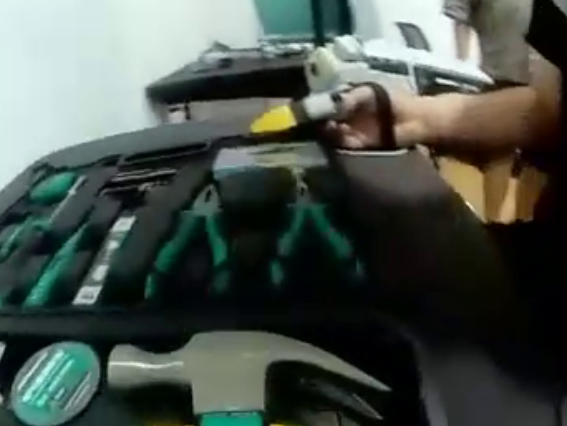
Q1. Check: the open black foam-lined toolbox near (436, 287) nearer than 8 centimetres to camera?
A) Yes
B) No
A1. B)

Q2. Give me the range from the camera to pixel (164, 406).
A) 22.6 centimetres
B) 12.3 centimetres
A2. B)

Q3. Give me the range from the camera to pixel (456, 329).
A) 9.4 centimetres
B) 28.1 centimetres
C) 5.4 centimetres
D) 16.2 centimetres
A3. D)

